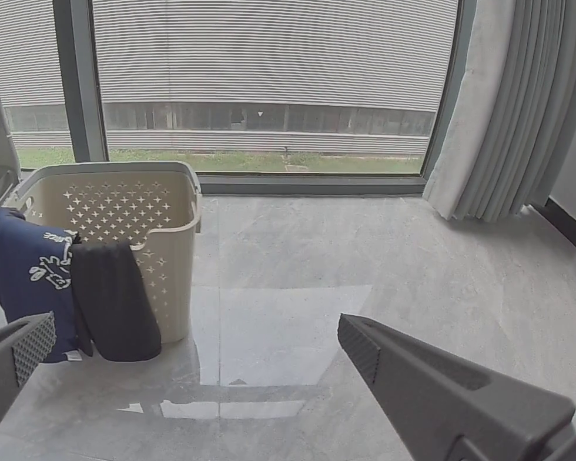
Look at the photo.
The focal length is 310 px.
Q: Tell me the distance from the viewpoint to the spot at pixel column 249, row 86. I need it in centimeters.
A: Roughly 103.7 cm from the viewpoint.
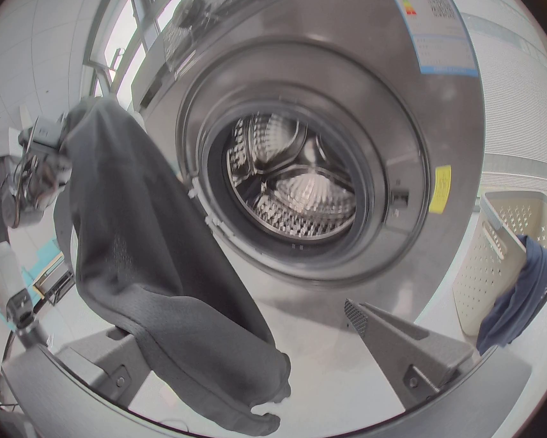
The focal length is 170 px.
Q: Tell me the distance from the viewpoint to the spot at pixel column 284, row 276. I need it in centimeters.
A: Roughly 40.1 cm from the viewpoint.
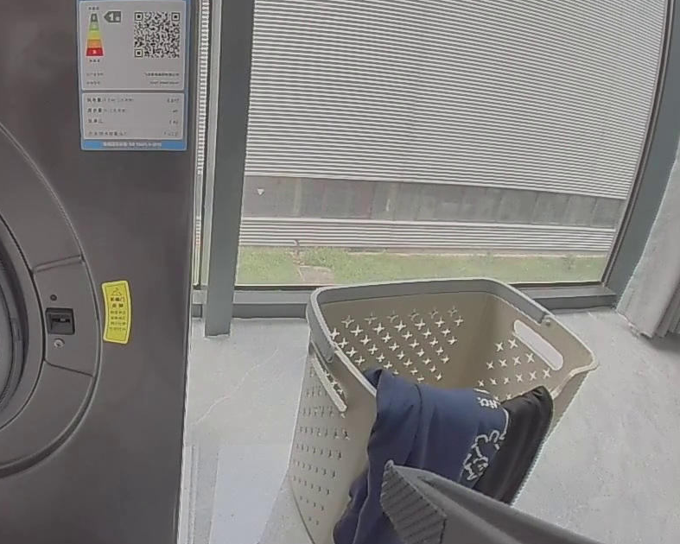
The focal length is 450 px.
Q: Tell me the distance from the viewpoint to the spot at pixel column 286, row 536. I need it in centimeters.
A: Roughly 66.1 cm from the viewpoint.
